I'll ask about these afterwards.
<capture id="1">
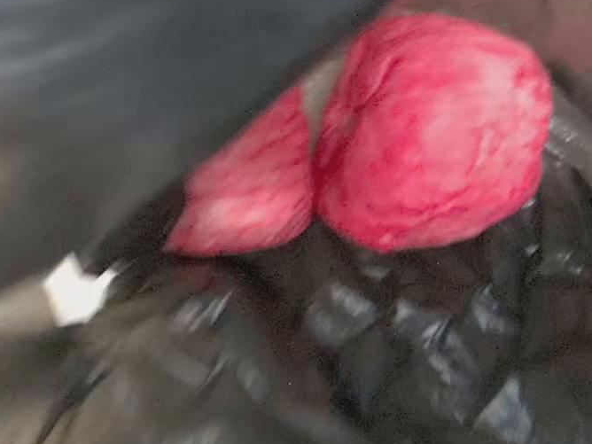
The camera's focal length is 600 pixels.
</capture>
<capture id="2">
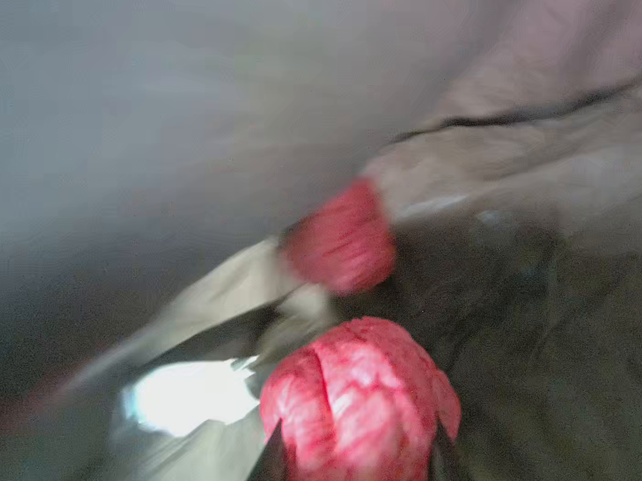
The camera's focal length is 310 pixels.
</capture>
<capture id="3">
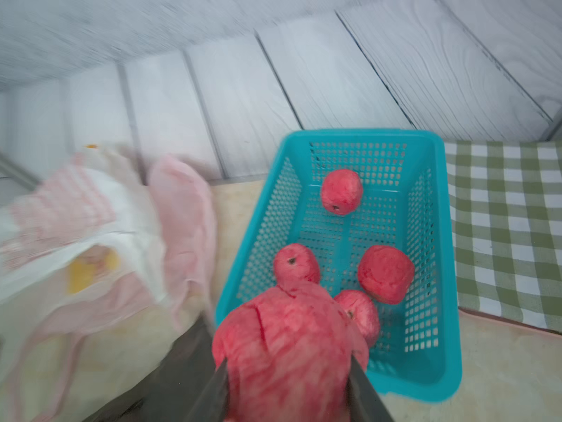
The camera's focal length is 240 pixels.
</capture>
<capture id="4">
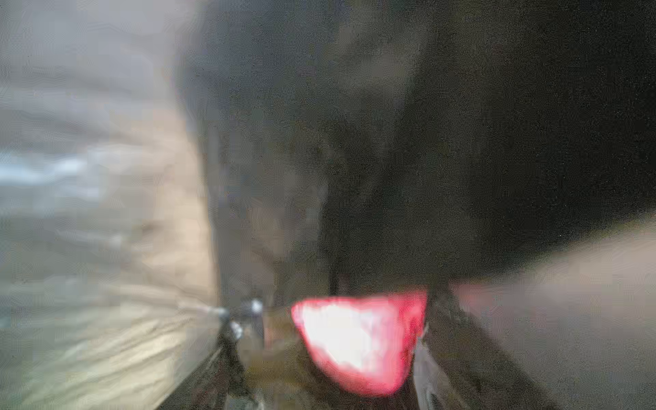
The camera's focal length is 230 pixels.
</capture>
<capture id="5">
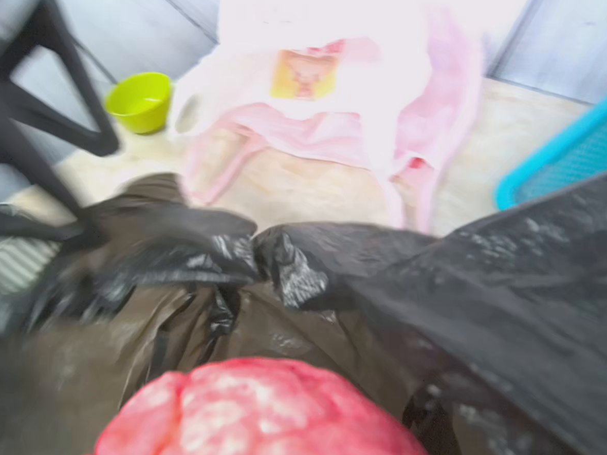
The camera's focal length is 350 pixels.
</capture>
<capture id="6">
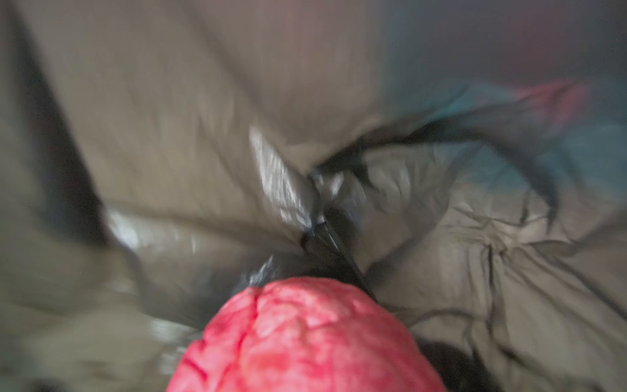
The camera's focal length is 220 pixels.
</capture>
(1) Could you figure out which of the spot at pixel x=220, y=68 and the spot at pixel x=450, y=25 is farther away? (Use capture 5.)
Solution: spot at pixel x=450, y=25
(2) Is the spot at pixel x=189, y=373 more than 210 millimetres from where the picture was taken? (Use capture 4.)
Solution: No
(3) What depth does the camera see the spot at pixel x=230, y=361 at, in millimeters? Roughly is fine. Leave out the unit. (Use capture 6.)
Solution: 59
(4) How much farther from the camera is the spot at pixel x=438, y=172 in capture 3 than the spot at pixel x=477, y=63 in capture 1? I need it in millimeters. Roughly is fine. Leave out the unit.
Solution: 114
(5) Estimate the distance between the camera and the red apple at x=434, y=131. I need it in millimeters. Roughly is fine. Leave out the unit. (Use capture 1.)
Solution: 191
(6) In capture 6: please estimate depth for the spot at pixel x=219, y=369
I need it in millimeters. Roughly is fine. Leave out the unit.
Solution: 60
